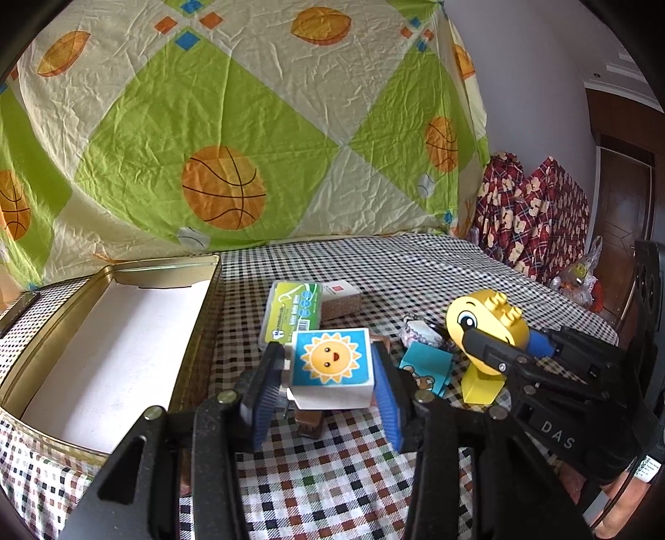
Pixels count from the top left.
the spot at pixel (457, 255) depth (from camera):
52.4 centimetres
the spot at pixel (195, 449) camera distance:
5.0 centimetres
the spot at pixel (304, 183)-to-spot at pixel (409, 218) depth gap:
13.8 centimetres
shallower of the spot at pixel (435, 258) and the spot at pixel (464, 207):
the spot at pixel (435, 258)
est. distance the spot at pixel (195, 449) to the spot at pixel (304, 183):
47.5 centimetres
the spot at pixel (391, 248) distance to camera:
51.9 centimetres
